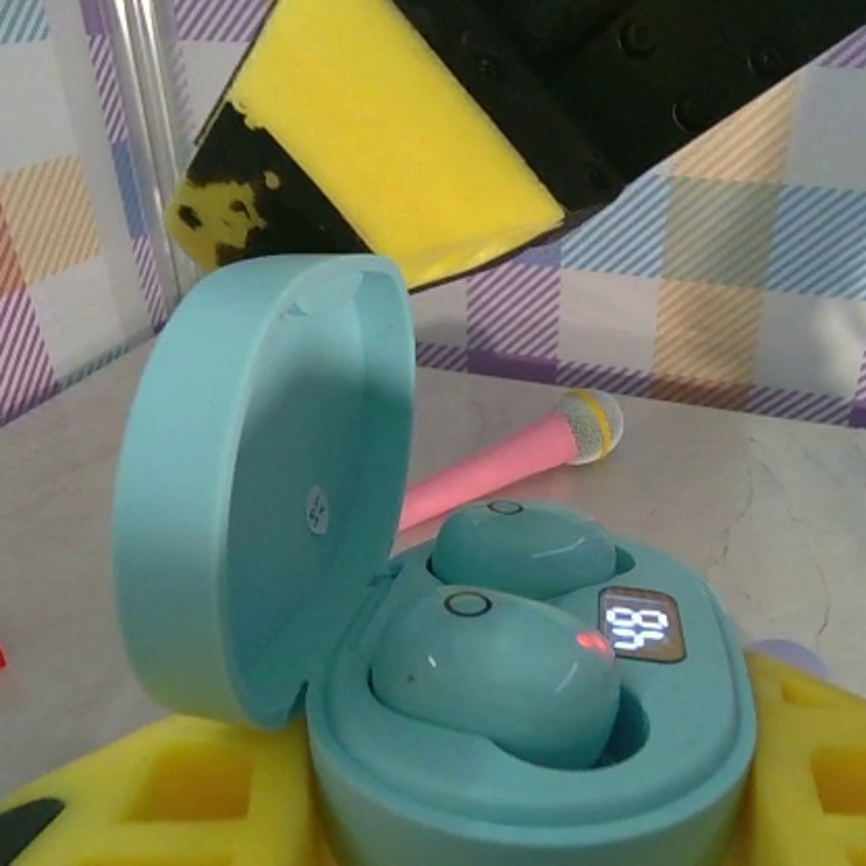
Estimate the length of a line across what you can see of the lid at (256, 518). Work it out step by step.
Real size ≈ 3.7 cm
Opposite edges: (234, 720), (286, 256)
Size in the image = √((286 − 234)² + (720 − 256)²) = 467 px
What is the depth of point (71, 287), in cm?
69.5
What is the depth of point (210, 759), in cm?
6.7
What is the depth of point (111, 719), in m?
0.376
